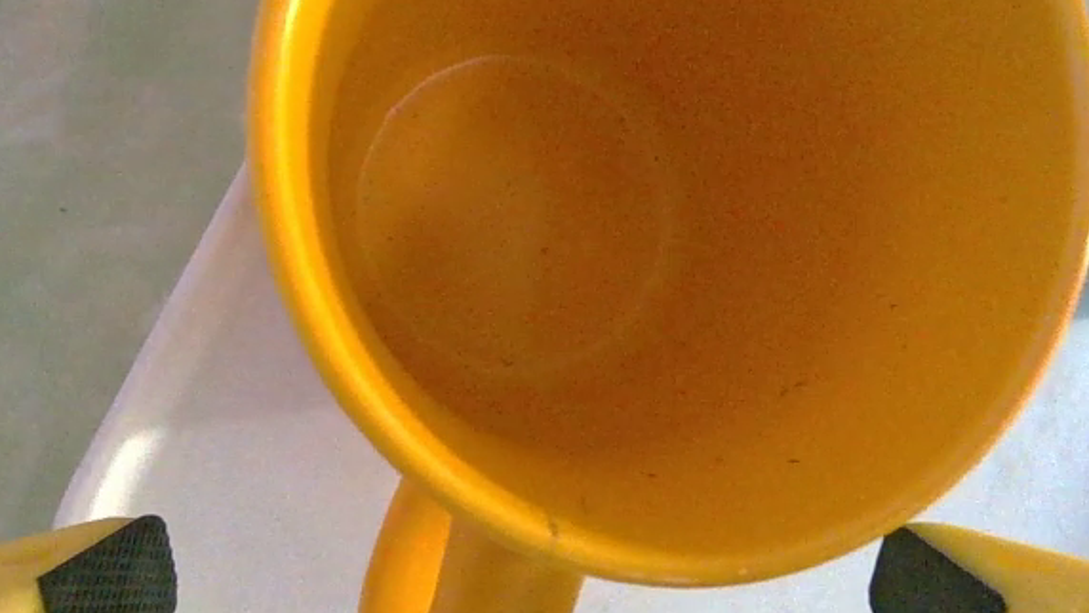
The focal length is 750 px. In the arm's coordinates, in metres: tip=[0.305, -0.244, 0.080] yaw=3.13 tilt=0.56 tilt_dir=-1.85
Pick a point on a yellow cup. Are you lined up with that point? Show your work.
Yellow cup: at (676, 139)
Going straight down, the gripper lands at: (518, 511)
Offset right in the image ≈ 0.038 m
Offset up in the image ≈ 0.059 m
Image right, in the arm's axes = (cos(yaw), sin(yaw)) = (cos(3.13), sin(3.13)) = (-1.000, 0.012)
Image up, in the arm's axes = (-sin(yaw), cos(yaw)) = (-0.012, -1.000)
Move = offset right * image right + offset up * image up = 0.038 * (-1.000, 0.012) + 0.059 * (-0.012, -1.000) = (-0.039, -0.059) m
Goal = tip + move = (0.305, -0.244) + (-0.039, -0.059) = (0.266, -0.303) m
Distance to move = sqrt((-0.039)^2 + (-0.059)^2) = 0.071 m
Lined up (within 0.02 m)? 0.071 >= 0.02, so no
